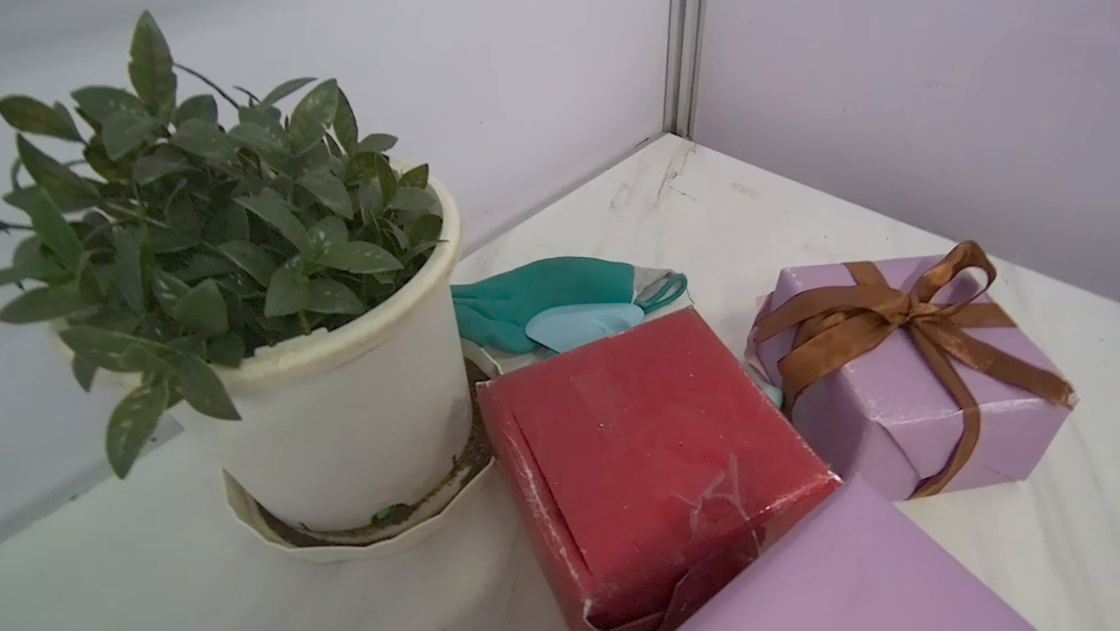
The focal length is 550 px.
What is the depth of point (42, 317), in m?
0.17
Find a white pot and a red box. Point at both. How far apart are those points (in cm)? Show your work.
White pot: at (348, 435), depth ≈ 25.4 cm
Red box: at (661, 468), depth ≈ 25.7 cm
Difference across the image ≈ 14.7 cm
Depth difference = 25.7 − 25.4 = 0.3 cm
Distance = √(difference across the image² + depth difference²) = √(14.7² + 0.3²) = 14.7 cm
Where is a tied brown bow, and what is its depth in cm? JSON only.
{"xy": [850, 317], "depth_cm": 32.3}
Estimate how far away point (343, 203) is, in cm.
20.8
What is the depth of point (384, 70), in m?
0.40
